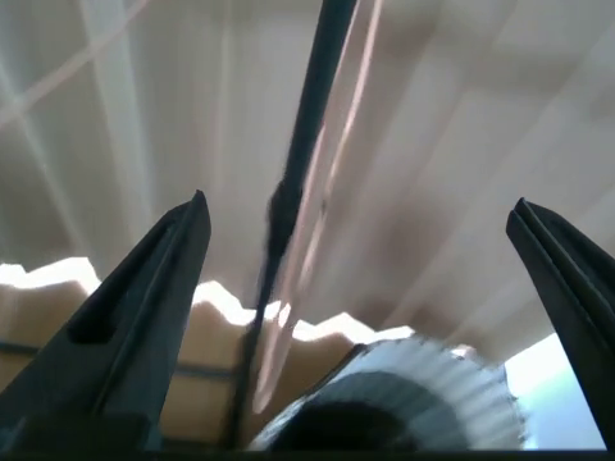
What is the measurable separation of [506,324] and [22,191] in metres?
1.105

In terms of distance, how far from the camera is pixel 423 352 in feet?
2.368

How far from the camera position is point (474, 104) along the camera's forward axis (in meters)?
0.621

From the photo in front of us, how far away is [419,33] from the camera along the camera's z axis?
1.829 feet

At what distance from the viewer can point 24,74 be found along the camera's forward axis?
0.631 metres

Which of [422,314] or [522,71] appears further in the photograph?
[422,314]

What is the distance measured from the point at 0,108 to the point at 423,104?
0.674m

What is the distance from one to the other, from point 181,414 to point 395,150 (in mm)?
738

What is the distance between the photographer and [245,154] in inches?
29.55

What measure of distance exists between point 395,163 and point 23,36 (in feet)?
1.919

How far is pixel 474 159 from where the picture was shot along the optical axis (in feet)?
2.305

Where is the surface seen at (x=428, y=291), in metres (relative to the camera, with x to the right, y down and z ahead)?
(0.297, 0.148, 0.996)

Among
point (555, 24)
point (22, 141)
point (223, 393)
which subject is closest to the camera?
point (555, 24)

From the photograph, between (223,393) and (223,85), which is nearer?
(223,85)

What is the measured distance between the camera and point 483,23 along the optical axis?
0.542m

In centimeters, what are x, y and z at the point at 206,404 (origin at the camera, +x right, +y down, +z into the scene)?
(-22.8, 39.9, 96.6)

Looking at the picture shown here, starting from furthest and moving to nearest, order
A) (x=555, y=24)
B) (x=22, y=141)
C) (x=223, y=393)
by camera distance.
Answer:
(x=223, y=393) > (x=22, y=141) > (x=555, y=24)

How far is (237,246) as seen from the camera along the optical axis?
99.4cm

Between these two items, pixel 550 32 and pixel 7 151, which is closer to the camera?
pixel 550 32

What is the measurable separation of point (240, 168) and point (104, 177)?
0.261m

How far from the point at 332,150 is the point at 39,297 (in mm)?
794

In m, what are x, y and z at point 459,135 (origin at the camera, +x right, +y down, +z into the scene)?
(0.254, -0.158, 0.679)

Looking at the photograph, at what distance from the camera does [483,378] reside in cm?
72.0
